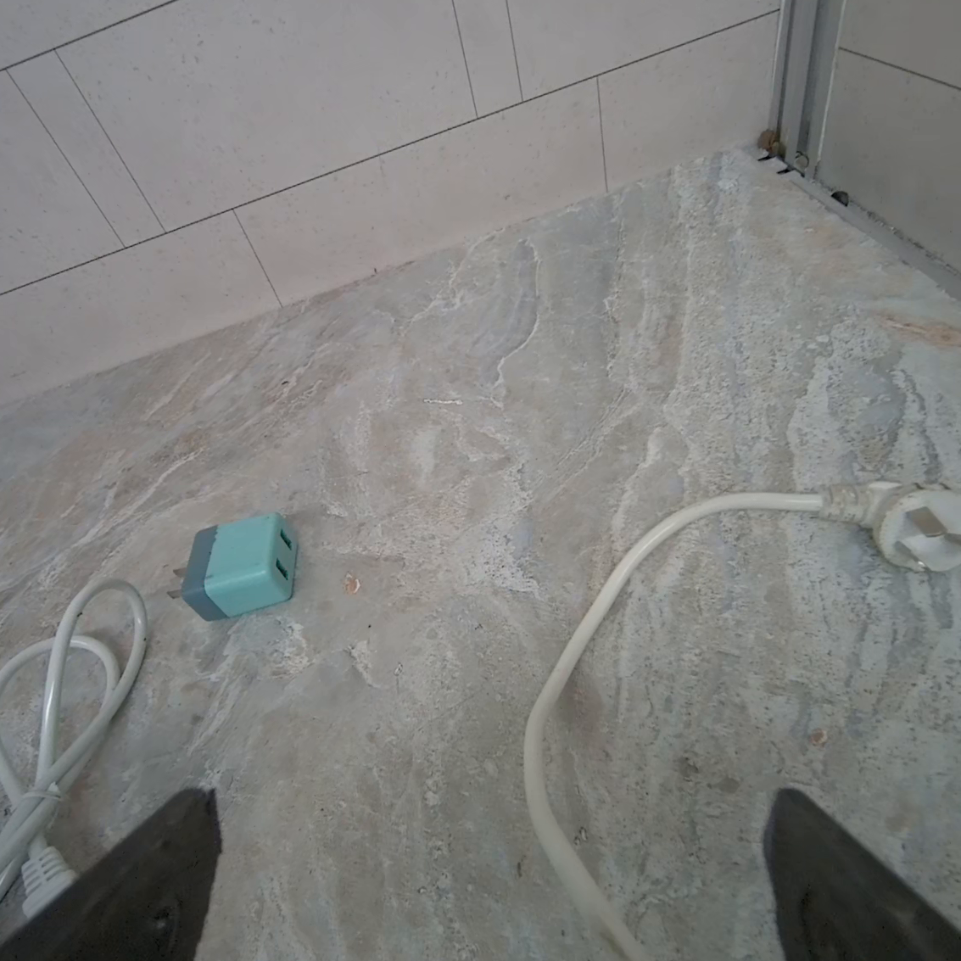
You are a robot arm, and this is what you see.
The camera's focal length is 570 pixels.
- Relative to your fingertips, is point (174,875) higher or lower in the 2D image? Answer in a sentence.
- In the 2D image, point (174,875) appears lower than the fingertips.
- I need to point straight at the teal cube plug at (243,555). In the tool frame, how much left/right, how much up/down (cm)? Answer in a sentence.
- Aligning the claw with the teal cube plug at (243,555) in the gripper's frame takes 11.0 cm to the left and 6.0 cm down.
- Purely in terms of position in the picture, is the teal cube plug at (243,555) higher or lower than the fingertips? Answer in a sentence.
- In the picture, the teal cube plug at (243,555) appears higher than the fingertips.
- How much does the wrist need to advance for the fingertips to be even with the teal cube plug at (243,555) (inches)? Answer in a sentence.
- Along the gripper's pointing direction, the teal cube plug at (243,555) lies ahead of the fingertips by 6.9 in.
